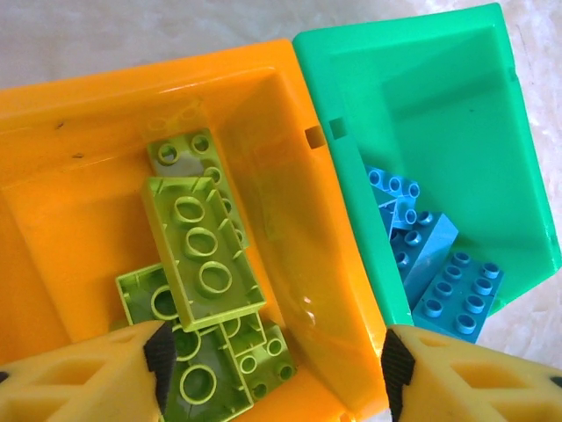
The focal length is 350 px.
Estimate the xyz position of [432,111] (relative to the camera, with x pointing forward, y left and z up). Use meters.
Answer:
(0.196, -0.090, 0.059)

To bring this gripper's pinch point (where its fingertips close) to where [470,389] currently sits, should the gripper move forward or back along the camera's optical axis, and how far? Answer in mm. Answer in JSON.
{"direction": "back", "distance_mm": 34}

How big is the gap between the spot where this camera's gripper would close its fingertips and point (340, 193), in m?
0.058

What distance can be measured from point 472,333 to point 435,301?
0.022 meters

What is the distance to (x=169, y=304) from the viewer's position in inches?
5.59

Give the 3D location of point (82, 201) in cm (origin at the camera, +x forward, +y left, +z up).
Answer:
(15.6, 8.8, 0.6)

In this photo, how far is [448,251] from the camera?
8.27 inches

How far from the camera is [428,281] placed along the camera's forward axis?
0.660ft

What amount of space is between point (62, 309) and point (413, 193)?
201 millimetres

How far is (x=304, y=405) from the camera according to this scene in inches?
6.65

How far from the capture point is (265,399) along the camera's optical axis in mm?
178

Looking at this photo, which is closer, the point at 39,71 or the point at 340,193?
the point at 340,193

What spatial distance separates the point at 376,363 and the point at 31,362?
112 millimetres

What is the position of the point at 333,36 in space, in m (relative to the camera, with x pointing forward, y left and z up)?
(0.124, -0.021, 0.064)

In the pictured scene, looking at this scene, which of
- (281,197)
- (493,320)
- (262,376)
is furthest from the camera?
(493,320)

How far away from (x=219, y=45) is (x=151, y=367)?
0.545 feet

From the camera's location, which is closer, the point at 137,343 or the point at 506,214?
the point at 137,343

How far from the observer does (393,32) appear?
0.138 meters

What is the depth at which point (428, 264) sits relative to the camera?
7.94 inches

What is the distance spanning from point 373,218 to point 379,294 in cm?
2.9

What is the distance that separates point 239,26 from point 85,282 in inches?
6.11

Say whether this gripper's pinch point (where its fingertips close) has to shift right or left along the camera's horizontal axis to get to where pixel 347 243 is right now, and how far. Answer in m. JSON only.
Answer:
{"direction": "right", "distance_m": 0.026}

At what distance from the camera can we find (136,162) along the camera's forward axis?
0.546 feet

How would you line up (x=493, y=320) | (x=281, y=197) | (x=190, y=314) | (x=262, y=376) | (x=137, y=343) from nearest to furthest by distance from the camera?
1. (x=137, y=343)
2. (x=190, y=314)
3. (x=281, y=197)
4. (x=262, y=376)
5. (x=493, y=320)

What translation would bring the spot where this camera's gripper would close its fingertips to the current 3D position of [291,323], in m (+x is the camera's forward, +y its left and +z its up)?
(0.093, -0.008, -0.025)

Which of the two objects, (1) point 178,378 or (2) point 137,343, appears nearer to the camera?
(2) point 137,343

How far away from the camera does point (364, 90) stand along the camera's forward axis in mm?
210
